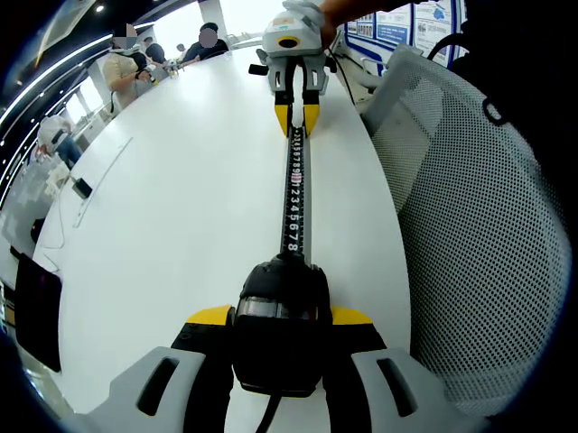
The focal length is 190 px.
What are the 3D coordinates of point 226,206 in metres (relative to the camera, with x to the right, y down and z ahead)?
(-0.069, -0.016, 0.217)

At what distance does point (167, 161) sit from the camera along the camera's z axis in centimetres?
28.7

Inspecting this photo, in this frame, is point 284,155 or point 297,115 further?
point 297,115

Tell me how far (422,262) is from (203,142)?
0.371m

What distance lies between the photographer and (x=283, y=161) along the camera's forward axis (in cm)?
24.8

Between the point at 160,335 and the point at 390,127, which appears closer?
the point at 160,335

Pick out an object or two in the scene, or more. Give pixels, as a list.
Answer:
- case (279, 325)

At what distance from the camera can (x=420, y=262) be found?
171 millimetres

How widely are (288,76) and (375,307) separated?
31.2cm

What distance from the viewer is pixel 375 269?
163 millimetres

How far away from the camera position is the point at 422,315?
0.143 m

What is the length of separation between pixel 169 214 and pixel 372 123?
353mm

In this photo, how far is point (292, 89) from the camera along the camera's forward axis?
0.240 metres

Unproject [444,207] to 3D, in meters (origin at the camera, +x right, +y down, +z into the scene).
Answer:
(0.172, -0.012, 0.152)

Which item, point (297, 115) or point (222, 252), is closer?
point (222, 252)

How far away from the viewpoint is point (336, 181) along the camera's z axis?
0.221m

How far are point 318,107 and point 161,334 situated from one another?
33.9 centimetres

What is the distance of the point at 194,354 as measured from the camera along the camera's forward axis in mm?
55
